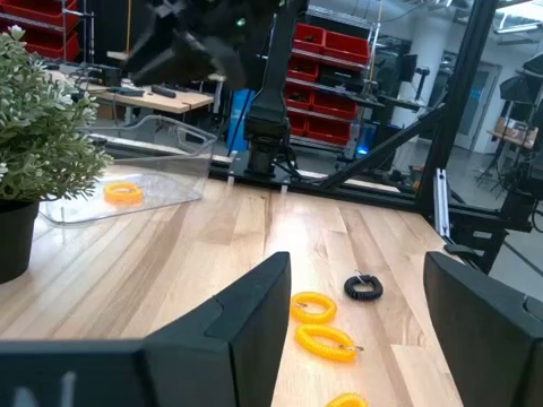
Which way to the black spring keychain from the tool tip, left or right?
Right
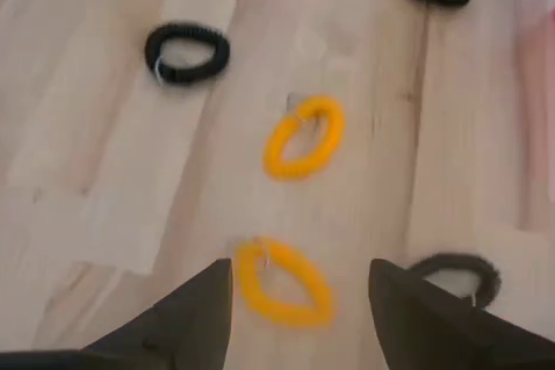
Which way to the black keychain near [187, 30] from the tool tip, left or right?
Left
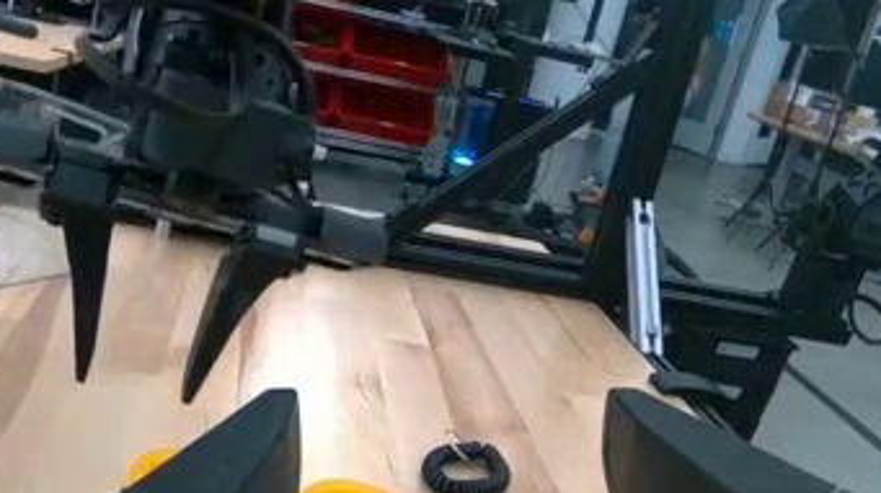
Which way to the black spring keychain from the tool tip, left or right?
Right
